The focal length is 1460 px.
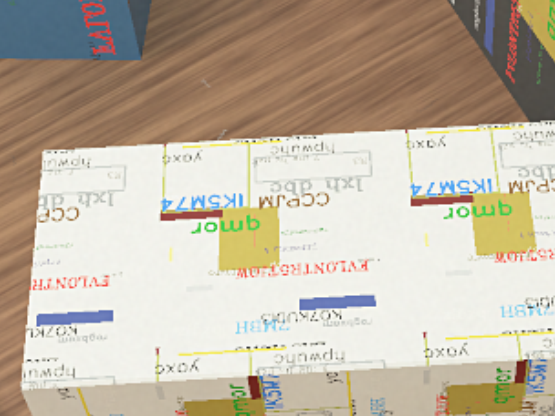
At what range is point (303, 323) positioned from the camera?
340 millimetres

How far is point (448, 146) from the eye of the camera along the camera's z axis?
0.368 m

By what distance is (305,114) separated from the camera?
469 mm

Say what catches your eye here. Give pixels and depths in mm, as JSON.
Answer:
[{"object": "box", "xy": [462, 309], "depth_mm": 338}]

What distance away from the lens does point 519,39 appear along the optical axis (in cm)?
44.3

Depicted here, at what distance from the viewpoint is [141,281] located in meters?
0.350

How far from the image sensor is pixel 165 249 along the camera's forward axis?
1.167ft
